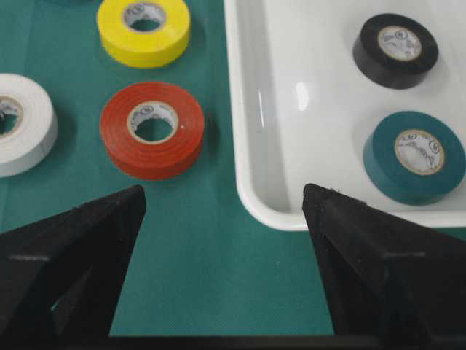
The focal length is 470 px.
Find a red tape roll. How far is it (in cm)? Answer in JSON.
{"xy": [144, 160], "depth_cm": 31.7}
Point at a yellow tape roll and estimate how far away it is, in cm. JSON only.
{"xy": [138, 49], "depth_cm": 36.2}
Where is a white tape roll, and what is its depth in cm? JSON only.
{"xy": [28, 141], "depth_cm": 31.6}
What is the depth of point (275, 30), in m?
0.41
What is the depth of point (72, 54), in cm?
37.5
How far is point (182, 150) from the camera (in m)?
0.32
